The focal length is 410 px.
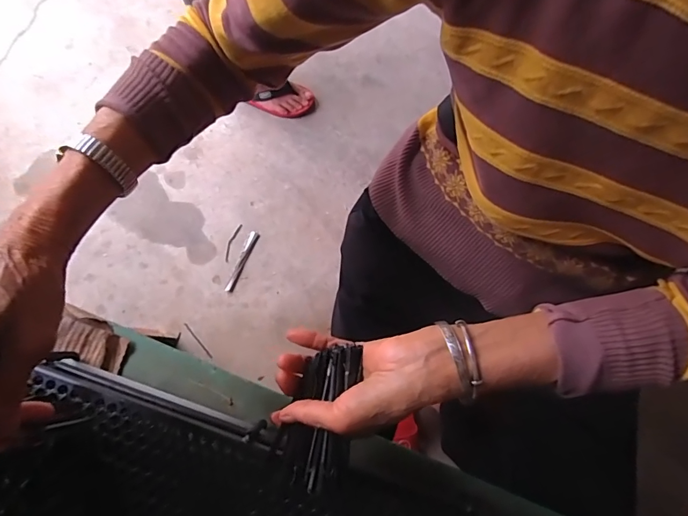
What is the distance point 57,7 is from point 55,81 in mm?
307

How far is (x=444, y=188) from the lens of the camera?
0.41 m

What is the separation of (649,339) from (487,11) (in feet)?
0.81

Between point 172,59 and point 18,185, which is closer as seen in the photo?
point 172,59

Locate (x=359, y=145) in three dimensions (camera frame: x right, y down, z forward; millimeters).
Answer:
(45, -317, 1164)

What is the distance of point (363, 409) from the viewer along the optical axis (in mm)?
297

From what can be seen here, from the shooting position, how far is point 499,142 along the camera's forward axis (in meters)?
0.29

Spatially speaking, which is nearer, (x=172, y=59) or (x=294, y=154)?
(x=172, y=59)

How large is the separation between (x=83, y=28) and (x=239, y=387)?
4.556 feet

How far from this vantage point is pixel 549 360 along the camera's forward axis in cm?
29.8

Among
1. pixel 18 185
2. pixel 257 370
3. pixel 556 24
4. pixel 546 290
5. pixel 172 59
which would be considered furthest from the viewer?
pixel 18 185

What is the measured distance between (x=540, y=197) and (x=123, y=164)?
12.52 inches

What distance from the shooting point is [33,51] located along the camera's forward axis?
1.25 meters

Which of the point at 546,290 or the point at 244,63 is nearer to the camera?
the point at 244,63

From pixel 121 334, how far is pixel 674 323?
0.50 meters

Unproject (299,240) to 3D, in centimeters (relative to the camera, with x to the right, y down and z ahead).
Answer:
(-11.9, -4.8, 111.4)

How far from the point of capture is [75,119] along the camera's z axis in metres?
1.17

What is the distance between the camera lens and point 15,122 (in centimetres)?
120.0

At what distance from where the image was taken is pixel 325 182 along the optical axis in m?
1.12

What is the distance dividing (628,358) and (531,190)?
0.14 metres

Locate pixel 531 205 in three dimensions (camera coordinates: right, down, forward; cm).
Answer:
(14.7, -4.1, 32.3)

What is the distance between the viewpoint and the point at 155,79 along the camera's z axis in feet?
1.05

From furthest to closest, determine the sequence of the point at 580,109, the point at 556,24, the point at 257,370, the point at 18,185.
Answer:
1. the point at 18,185
2. the point at 257,370
3. the point at 580,109
4. the point at 556,24
